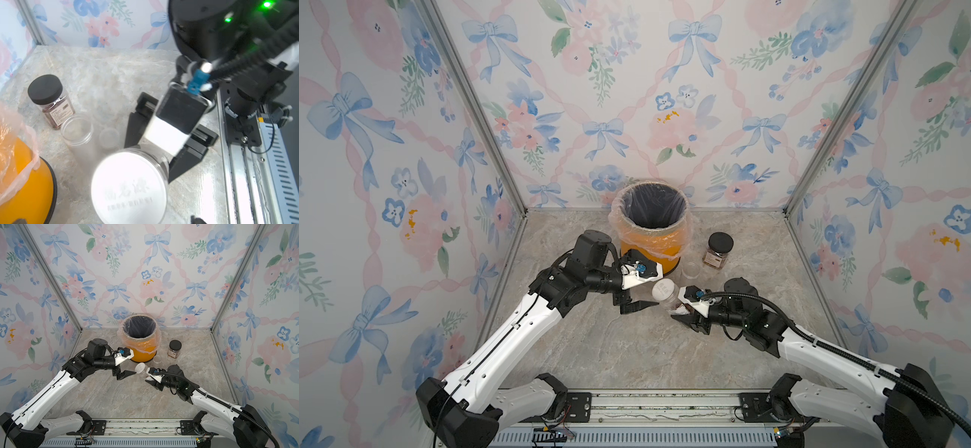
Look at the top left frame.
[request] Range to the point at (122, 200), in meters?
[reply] 0.128 meters.
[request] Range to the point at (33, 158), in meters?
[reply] 0.256 meters.
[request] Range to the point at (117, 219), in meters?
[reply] 0.127 meters.
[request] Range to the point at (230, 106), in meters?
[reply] 0.500 meters.
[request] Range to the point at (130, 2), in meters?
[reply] 0.622 meters.
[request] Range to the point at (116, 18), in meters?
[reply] 0.659 meters.
